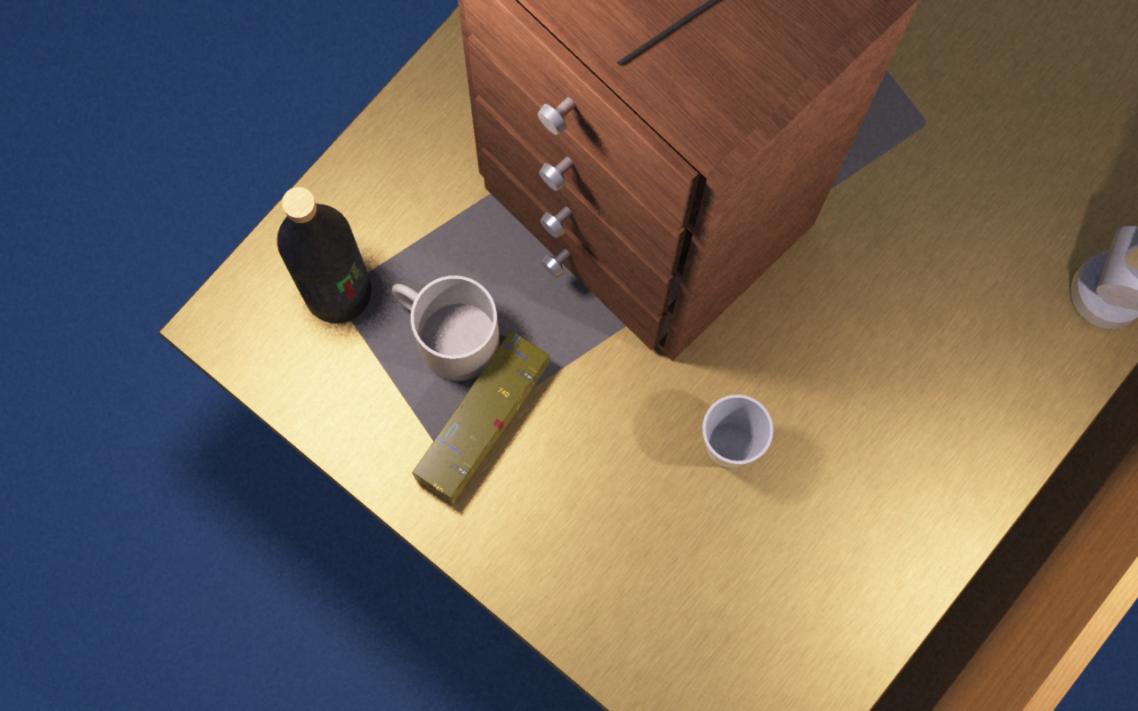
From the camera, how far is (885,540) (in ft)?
6.086

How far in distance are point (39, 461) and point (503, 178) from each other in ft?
3.333

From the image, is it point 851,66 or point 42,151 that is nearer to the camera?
point 851,66

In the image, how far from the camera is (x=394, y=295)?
6.109 feet

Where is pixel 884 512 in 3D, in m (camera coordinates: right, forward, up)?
(0.340, 1.862, -0.169)

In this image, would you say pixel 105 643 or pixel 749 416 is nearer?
pixel 749 416

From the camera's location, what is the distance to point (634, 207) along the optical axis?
152.5cm

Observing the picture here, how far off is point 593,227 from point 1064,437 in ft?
1.947

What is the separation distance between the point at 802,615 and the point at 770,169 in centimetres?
58.6

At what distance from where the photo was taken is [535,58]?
1425 millimetres

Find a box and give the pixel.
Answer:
(481,417)

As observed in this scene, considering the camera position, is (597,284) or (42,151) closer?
(597,284)

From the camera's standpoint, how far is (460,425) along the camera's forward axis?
1840 mm

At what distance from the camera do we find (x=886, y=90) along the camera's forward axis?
1.978m

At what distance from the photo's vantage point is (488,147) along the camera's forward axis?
1.777 metres

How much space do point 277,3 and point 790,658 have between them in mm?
1380

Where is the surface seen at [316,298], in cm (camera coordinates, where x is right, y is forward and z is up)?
(-26.5, 181.1, 6.0)

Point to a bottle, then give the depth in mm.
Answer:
(323, 258), 1709 mm

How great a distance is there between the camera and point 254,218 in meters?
2.575
